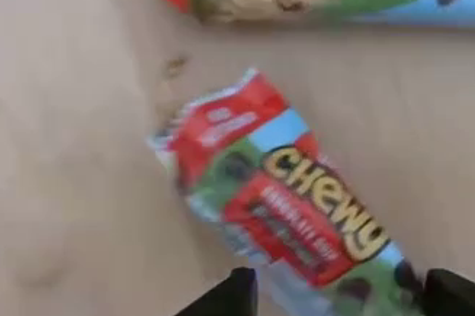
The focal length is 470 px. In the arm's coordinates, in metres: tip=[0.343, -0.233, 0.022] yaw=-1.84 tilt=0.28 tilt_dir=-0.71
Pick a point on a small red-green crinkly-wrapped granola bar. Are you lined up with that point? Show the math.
Small red-green crinkly-wrapped granola bar: at (302, 234)
Where the gripper would land: (340, 284)
Offset right in the picture ~ -0.010 m
Offset up in the picture ~ 0.012 m
Picture right, in the arm's axes = (cos(yaw), sin(yaw)) = (cos(-1.84), sin(-1.84)) = (-0.266, -0.964)
Picture up, in the arm's axes = (-sin(yaw), cos(yaw)) = (0.964, -0.266)
Move = offset right * picture right + offset up * picture up = -0.010 * (-0.266, -0.964) + 0.012 * (0.964, -0.266) = (0.014, 0.006) m
Target = tip + move = (0.343, -0.233) + (0.014, 0.006) = (0.357, -0.227) m
Distance to move = sqrt(0.014**2 + 0.006**2) = 0.015 m
Lined up (within 0.02 m)? 0.015 < 0.02, so yes
